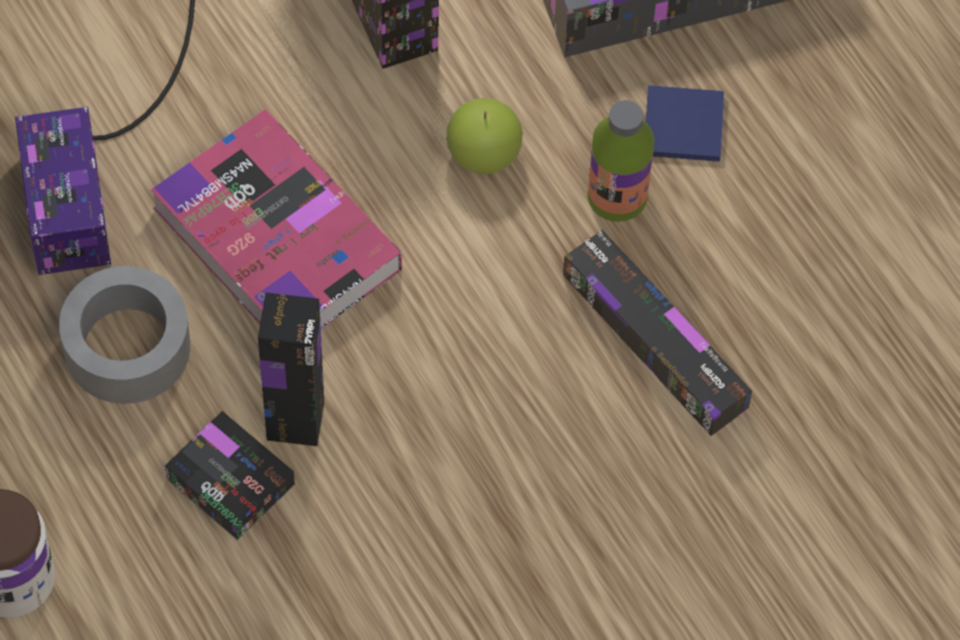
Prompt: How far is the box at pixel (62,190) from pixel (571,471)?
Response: 1.7 ft.

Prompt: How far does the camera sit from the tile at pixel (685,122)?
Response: 10.4 ft.

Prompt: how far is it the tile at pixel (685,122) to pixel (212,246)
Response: 1.5 ft.

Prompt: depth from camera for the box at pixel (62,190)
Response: 10.0 ft.

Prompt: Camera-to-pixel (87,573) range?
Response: 9.7 ft.

